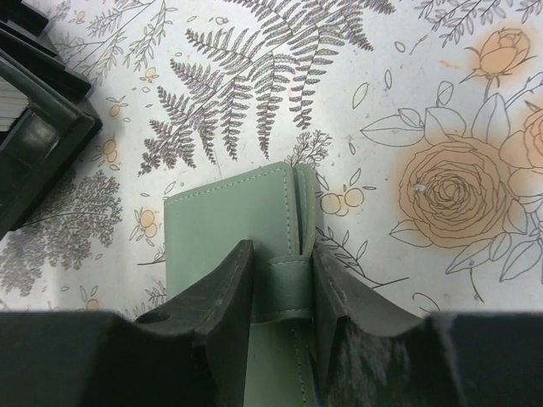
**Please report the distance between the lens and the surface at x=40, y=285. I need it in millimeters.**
About 234 millimeters.

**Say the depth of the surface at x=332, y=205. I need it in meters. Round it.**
That's 0.16 meters.

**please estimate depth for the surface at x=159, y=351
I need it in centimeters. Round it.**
About 5 centimeters.

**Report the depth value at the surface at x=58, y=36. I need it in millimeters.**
Looks like 281 millimeters.

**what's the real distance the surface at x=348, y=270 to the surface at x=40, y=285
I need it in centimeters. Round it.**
20 centimeters or so.

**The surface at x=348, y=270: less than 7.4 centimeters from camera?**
nope

